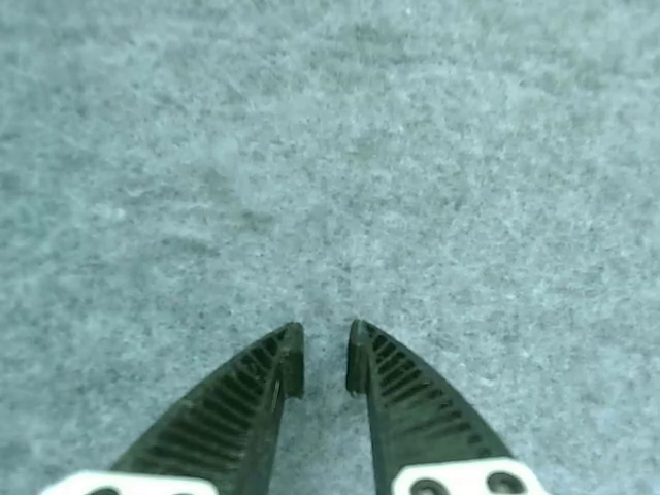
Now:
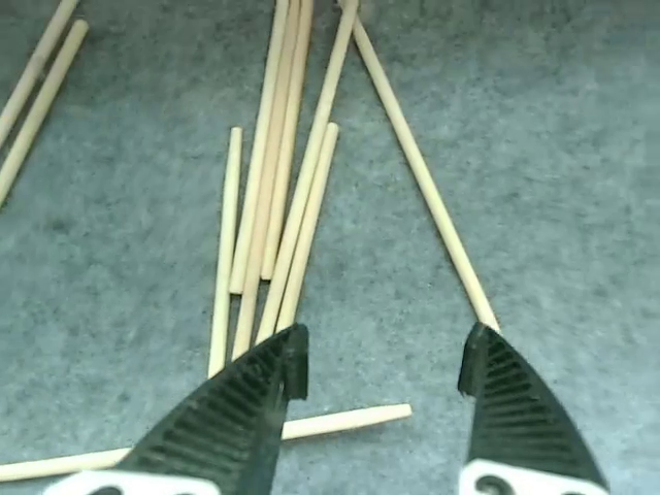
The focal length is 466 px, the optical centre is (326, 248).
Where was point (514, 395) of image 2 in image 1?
on the gripper
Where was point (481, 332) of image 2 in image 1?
on the gripper
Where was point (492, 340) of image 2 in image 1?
on the gripper
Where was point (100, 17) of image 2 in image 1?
out of view
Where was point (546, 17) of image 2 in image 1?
out of view
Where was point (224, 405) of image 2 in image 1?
on the gripper
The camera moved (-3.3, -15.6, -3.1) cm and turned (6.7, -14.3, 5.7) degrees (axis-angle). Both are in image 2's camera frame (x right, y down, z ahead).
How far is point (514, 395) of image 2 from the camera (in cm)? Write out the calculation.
Same point in image 1: it moves with the camera, so can't triangulate
Depth ≈ 9.7 cm
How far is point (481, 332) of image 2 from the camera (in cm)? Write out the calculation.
Same point in image 1: it moves with the camera, so can't triangulate
Depth ≈ 12.0 cm
